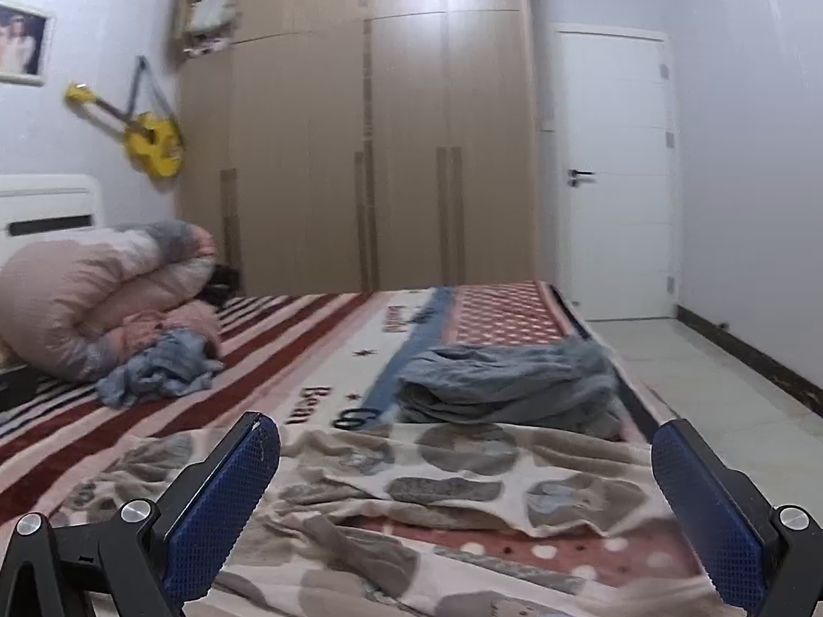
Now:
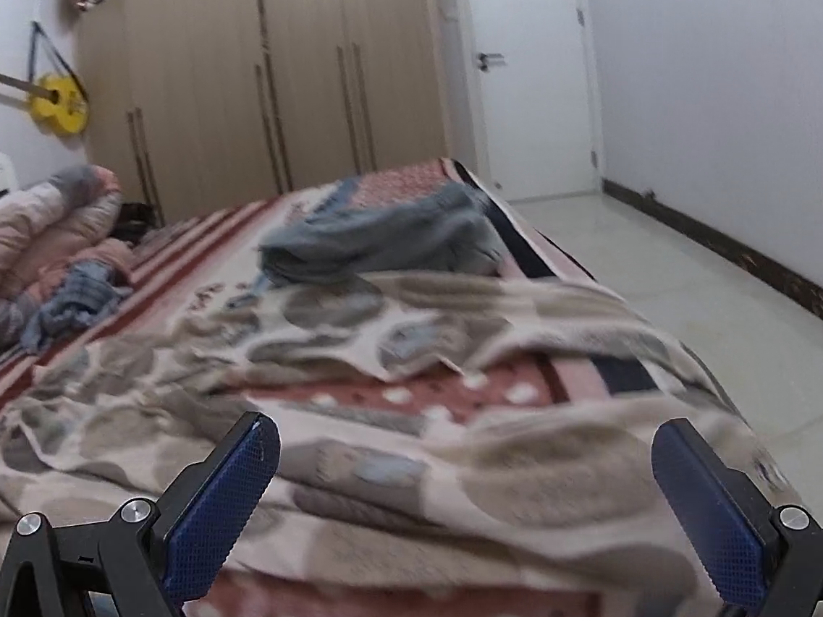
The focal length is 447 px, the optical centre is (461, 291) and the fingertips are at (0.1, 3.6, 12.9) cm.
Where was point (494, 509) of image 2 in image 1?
out of view
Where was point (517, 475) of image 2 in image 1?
out of view
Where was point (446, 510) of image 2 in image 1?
out of view
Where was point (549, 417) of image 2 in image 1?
[689, 584]
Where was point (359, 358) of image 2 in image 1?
[509, 513]
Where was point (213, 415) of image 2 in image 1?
[367, 554]
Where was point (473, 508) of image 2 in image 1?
out of view
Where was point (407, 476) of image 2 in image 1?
out of view
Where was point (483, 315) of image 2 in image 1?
[616, 480]
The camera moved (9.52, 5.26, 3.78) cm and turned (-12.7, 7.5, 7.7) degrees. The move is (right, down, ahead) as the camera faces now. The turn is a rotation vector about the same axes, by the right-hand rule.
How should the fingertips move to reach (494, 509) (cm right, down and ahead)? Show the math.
In image 1: out of view, so can't triangulate
Estimated depth ≈ 19.5 cm
Right of the camera ≈ 1.6 cm
Down from the camera ≈ 10.4 cm
Offset = (right, down, depth) − fingertips = (1.6, 10.4, 19.5) − (0.1, 3.6, 12.9) = (1.5, 6.8, 6.6) cm
Between the fingers? no
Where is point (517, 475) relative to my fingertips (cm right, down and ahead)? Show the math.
In image 1: out of view, so can't triangulate
Estimated depth ≈ 20.8 cm
Right of the camera ≈ 2.8 cm
Down from the camera ≈ 9.1 cm
Offset = (right, down, depth) − fingertips = (2.8, 9.1, 20.8) − (0.1, 3.6, 12.9) = (2.7, 5.5, 7.9) cm
Between the fingers? no
